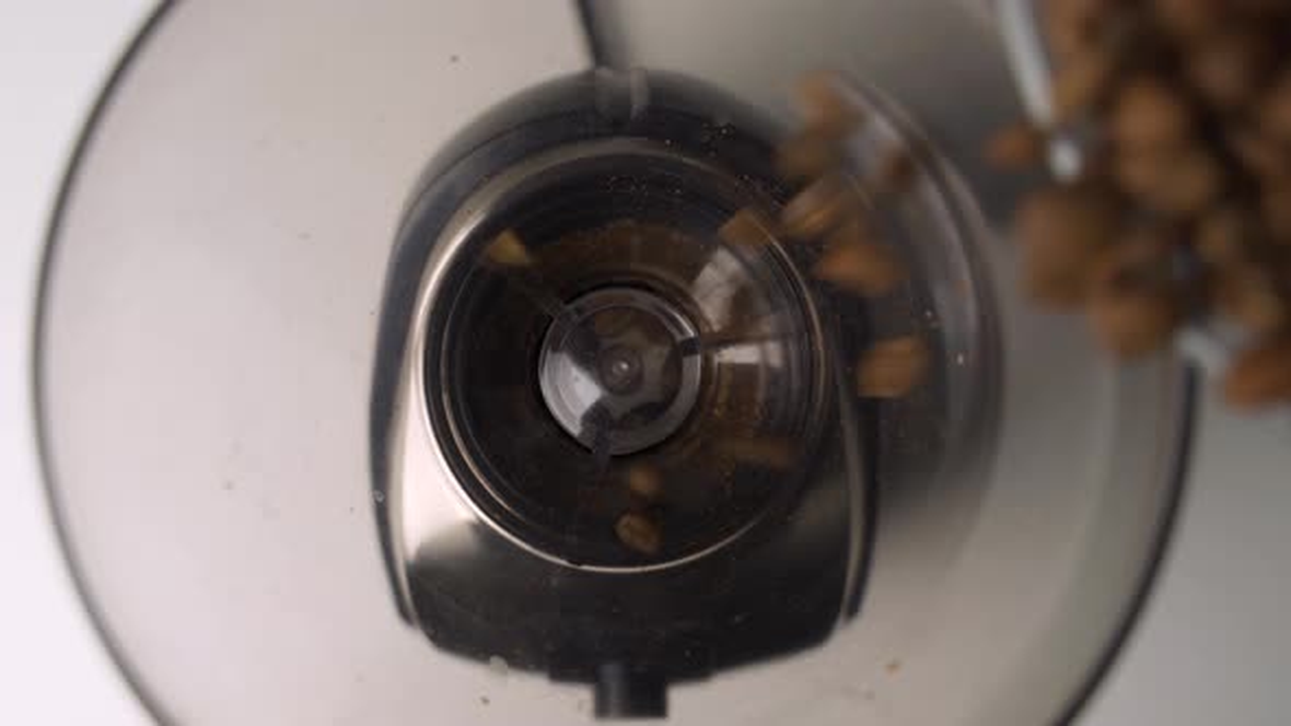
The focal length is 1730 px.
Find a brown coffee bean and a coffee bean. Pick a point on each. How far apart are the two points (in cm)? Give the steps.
Brown coffee bean: pixel (1064, 239), depth ~ 17.7 cm
Coffee bean: pixel (1230, 68), depth ~ 17.1 cm
Gap across the image ~ 2.2 cm
Depth gap = 17.7 - 17.1 = 0.6 cm
Straight-line distance = sqrt(gap across the image**2 + depth gap**2) = sqrt(2.2**2 + 0.6**2) = 2.3 cm
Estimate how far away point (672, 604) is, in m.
0.237
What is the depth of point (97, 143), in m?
0.218
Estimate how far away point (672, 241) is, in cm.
26.2
